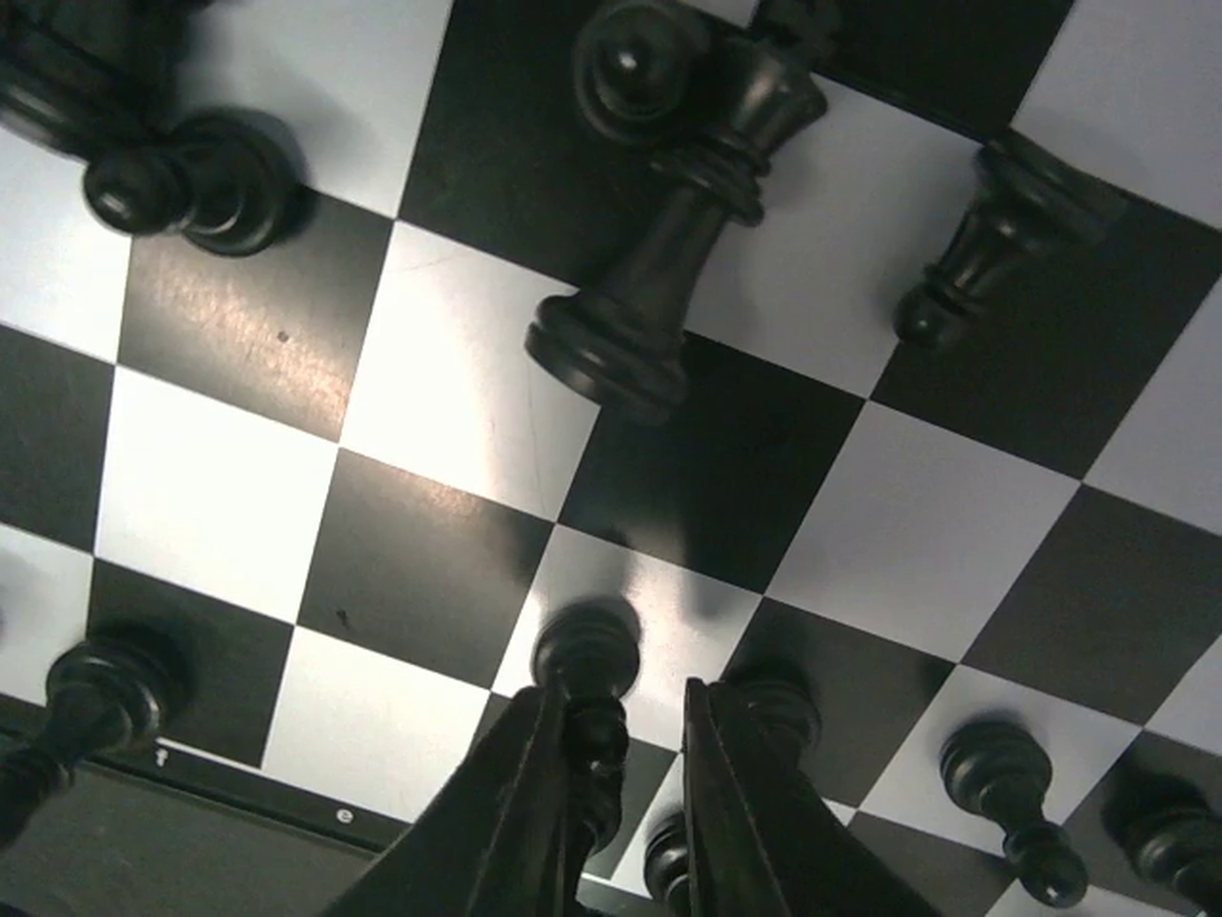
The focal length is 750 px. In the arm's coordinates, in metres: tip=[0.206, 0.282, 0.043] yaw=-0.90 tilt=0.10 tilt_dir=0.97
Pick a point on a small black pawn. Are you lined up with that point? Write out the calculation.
Small black pawn: pixel (995, 768)
Going straight down, the gripper lands at: (624, 720)
Error right in the picture: about 0.055 m
Error up in the picture: about -0.016 m
Picture right, in the arm's axes = (cos(yaw), sin(yaw)) = (cos(-0.90), sin(-0.90)) = (0.622, -0.783)
Picture up, in the arm's axes = (-sin(yaw), cos(yaw)) = (0.783, 0.622)
Move = error right * picture right + error up * picture up = 0.055 * (0.622, -0.783) + (-0.016) * (0.783, 0.622) = (0.022, -0.053) m
New position = tip + move = (0.206, 0.282) + (0.022, -0.053) = (0.228, 0.229) m
Distance to move = sqrt(0.022^2 + (-0.053)^2) = 0.057 m
Lined up (within 0.02 m)? 0.057 >= 0.02, so no
